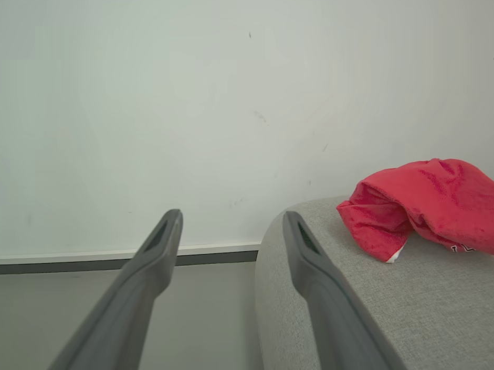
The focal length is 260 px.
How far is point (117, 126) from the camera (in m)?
0.579
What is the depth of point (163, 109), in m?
0.564
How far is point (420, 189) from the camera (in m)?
0.250
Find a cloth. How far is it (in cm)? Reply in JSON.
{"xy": [433, 197], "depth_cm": 24.8}
